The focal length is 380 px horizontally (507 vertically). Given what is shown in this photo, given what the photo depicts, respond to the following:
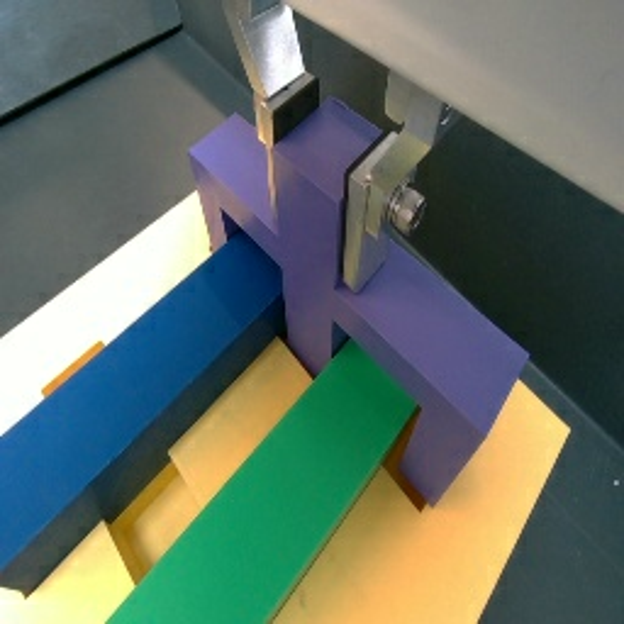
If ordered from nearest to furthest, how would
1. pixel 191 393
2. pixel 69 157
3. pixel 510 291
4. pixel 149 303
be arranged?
pixel 191 393, pixel 149 303, pixel 510 291, pixel 69 157

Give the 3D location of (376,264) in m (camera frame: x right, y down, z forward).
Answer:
(0.027, -0.013, 0.142)

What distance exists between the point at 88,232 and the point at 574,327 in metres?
0.35

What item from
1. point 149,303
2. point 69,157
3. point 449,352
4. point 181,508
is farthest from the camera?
point 69,157

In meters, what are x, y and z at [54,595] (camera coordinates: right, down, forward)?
(-0.099, 0.085, 0.150)

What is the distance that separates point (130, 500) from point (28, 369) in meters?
0.07

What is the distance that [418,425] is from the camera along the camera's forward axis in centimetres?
14.5

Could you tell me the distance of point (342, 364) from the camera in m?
0.17

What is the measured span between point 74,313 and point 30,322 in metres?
0.02

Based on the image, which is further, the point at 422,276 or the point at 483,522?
the point at 483,522

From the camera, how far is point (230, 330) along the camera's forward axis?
17.3 cm

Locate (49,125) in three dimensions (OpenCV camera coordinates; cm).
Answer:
(-23.7, -13.0, 35.0)

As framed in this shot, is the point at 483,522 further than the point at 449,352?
Yes

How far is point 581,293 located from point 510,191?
2.48 inches

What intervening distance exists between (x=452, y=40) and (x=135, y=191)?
30.6 cm

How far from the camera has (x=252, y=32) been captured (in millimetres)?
117

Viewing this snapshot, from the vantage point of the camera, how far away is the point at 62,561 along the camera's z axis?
6.09 inches

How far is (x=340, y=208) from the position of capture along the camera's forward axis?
0.386ft

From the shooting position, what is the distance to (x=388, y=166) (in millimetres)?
107

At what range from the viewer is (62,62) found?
36.7cm

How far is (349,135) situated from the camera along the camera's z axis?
129mm

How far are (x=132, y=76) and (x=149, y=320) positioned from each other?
0.30 metres
